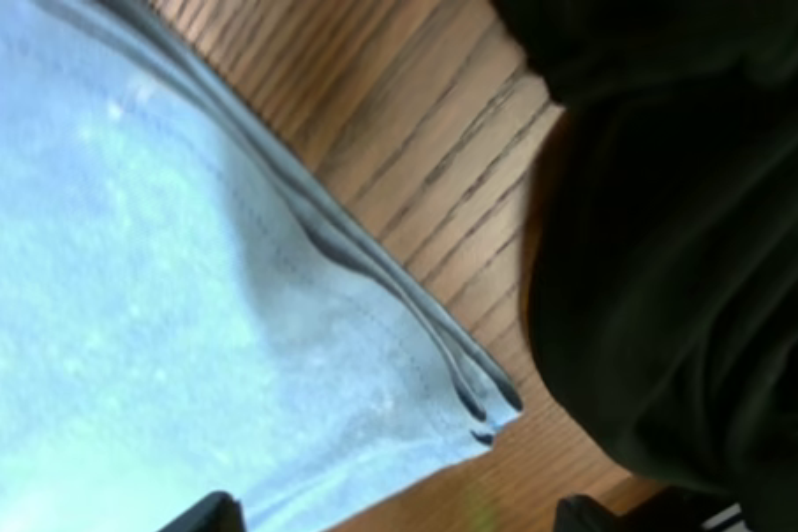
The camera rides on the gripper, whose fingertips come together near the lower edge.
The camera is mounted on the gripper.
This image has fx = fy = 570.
1. For the next grasp on the black garment @ (747,298), shift left or shift right?
Right
2. how far ahead of the gripper tips is the black garment @ (747,298) along its axis
Measure in cm.
About 6.9 cm
